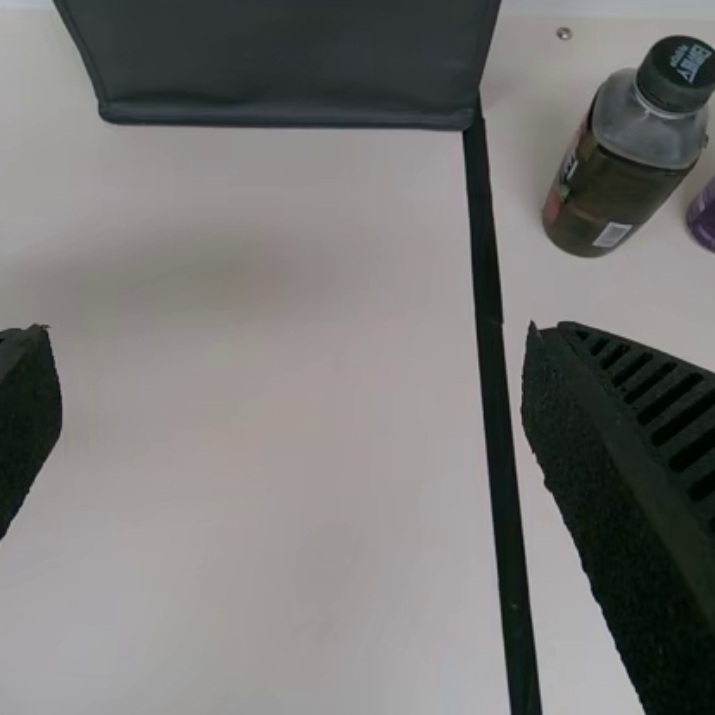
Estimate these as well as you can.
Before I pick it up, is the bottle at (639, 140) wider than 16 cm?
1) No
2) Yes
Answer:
1) No
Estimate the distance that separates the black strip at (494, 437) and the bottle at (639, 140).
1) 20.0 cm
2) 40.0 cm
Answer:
1) 20.0 cm
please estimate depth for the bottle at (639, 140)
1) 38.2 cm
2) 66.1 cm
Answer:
1) 38.2 cm
